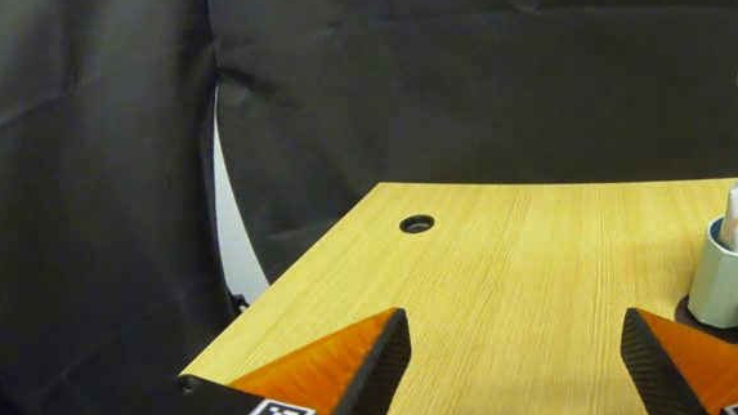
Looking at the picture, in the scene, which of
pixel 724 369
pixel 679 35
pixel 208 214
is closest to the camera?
pixel 724 369

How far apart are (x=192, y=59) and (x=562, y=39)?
2.170 feet

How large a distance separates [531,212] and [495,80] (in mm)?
244

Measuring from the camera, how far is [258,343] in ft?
1.61

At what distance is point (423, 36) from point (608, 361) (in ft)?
1.88

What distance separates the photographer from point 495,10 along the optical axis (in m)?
0.51

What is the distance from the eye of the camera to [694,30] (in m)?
0.39

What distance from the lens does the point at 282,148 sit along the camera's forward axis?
33.00 inches

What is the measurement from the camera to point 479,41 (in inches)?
21.94

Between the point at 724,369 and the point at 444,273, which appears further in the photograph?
the point at 444,273

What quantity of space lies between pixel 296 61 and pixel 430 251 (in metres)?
0.46

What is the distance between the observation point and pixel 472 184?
73.6 cm

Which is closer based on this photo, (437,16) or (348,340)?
(348,340)

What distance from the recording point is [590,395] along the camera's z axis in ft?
1.01

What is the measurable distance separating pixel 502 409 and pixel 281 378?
0.989 ft

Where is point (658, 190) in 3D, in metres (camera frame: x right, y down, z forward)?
(0.472, -0.016, 0.559)

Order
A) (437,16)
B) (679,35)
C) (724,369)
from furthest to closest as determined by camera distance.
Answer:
(437,16) → (679,35) → (724,369)

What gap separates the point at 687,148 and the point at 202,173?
89.4 cm

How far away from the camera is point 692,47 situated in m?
0.40

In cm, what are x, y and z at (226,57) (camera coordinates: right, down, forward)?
(-31.2, -31.6, 75.9)

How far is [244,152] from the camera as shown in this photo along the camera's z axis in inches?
33.33

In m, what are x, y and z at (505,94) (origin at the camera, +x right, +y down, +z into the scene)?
(0.210, -0.200, 0.595)
